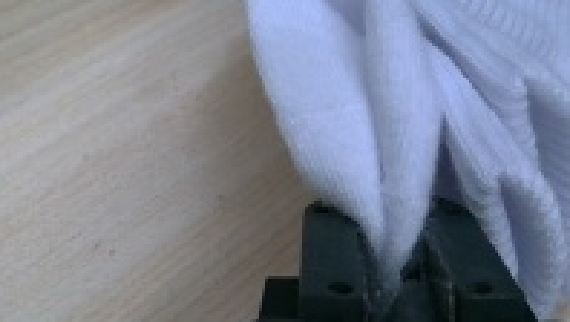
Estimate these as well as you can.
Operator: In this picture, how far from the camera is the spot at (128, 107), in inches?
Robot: ~5.7 inches
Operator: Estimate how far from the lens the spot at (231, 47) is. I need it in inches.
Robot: ~6.3 inches
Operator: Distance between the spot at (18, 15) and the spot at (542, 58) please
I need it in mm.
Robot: ~120 millimeters
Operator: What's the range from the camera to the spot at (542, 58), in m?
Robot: ~0.140 meters
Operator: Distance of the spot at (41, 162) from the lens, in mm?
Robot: ~135 millimeters
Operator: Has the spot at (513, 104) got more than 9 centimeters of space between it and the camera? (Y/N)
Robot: Y
